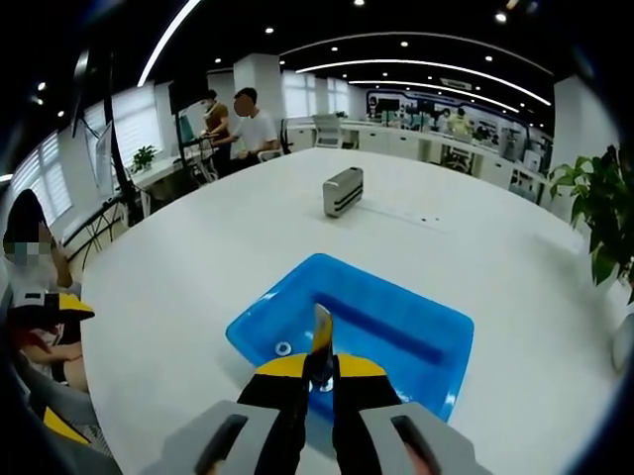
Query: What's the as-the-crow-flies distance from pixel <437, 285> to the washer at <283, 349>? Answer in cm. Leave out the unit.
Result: 19.7
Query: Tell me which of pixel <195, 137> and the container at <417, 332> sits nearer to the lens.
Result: container at <417, 332>
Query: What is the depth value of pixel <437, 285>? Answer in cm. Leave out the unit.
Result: 23.3
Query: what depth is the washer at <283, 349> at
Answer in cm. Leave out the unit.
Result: 18.0
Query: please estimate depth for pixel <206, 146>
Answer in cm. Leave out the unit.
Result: 169.5
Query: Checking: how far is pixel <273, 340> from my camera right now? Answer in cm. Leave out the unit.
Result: 18.1
